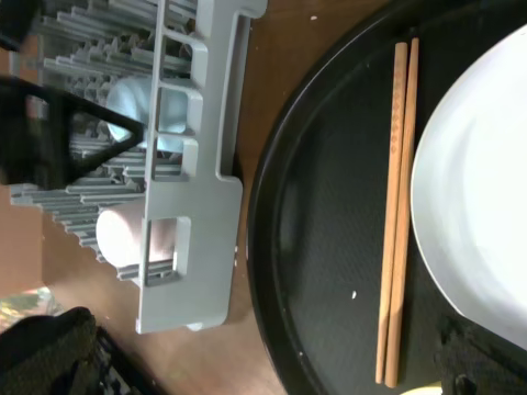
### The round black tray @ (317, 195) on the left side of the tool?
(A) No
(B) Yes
A

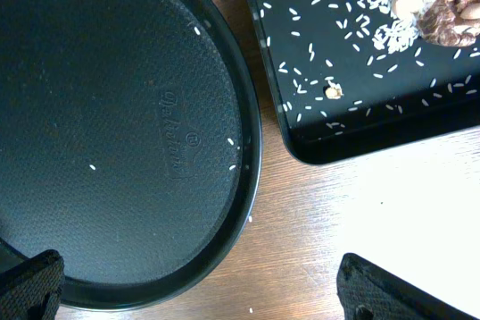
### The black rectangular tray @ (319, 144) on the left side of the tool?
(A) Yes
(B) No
B

